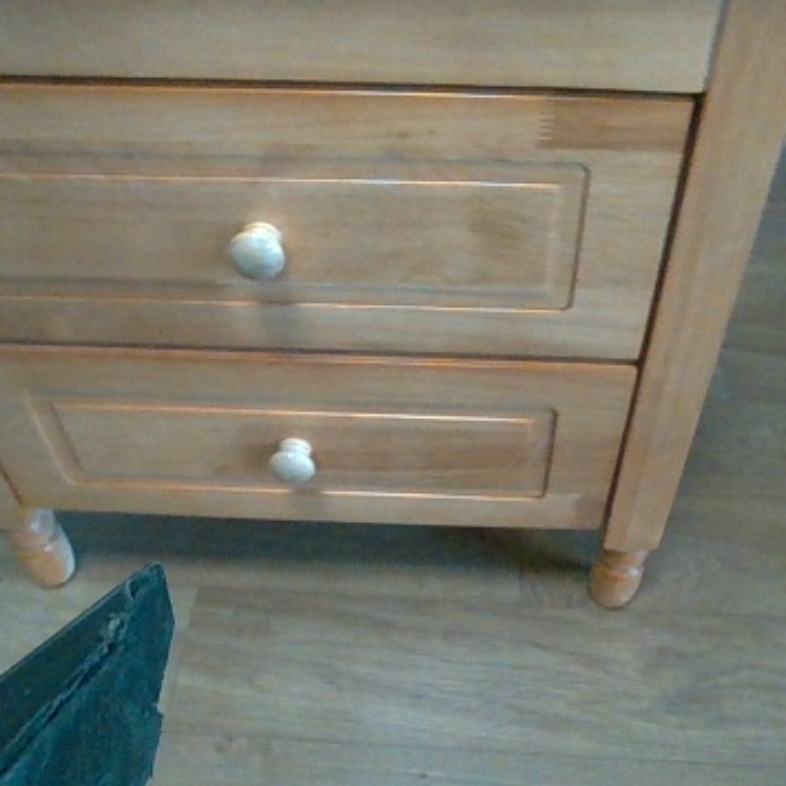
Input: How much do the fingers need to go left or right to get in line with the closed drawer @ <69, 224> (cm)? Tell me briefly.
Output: Looks like 18.0cm left.
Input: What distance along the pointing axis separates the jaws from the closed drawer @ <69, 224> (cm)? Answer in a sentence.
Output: That'd be 30.8cm.
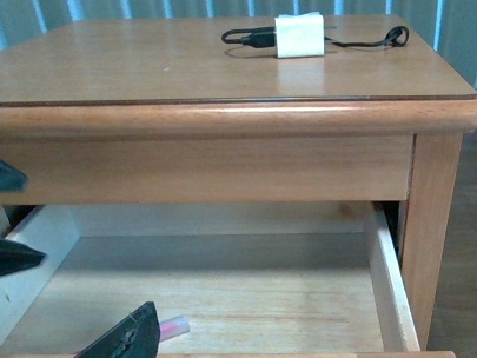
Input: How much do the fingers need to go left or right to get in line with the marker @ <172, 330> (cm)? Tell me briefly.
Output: Looks like 12.4cm left.
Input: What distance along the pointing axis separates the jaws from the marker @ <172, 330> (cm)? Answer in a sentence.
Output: That'd be 22.4cm.
